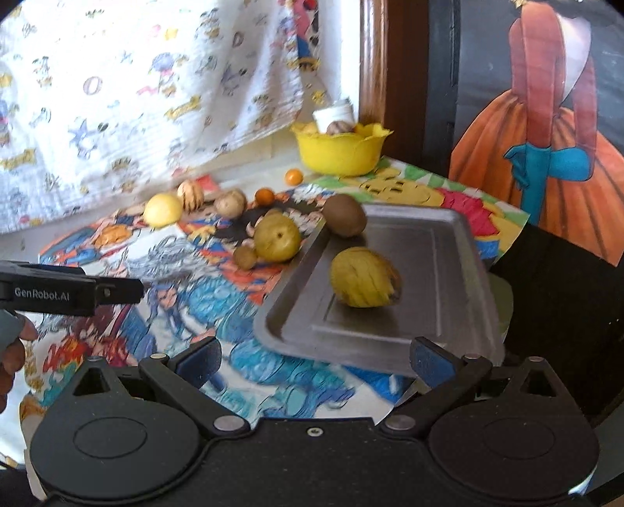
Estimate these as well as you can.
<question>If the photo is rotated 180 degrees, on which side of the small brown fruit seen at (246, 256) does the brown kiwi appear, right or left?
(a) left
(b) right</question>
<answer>(a) left</answer>
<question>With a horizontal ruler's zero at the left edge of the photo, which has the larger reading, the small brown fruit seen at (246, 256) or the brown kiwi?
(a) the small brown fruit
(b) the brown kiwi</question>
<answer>(b) the brown kiwi</answer>
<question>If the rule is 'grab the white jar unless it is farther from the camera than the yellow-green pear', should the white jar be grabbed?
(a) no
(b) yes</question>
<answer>(a) no</answer>
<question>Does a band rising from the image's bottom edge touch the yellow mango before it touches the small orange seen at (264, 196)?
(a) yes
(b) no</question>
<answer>(a) yes</answer>
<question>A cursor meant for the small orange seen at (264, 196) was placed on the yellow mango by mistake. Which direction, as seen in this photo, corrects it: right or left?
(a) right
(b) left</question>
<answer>(b) left</answer>
